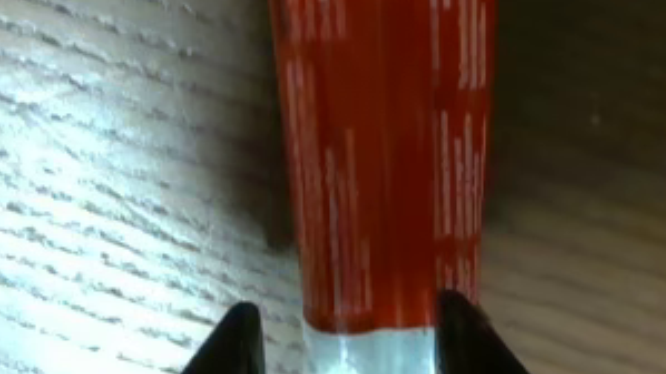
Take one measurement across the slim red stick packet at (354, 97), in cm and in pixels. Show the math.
Physical span ≈ 2.7 cm
Edge pixels: (281, 100), (488, 93)
Apparent span = √((488 − 281)² + (100 − 93)²) = 207 px
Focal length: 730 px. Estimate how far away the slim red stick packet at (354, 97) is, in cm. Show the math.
Depth = focal length × physical span / apparent span = 730 × 2.7 / 207 = 9.5 cm
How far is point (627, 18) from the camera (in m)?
0.105
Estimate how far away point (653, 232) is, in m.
0.114
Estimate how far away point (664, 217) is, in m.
0.113
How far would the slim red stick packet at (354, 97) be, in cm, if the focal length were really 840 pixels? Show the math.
Depth = focal length × physical span / apparent span = 840 × 2.7 / 207 = 11.0 cm
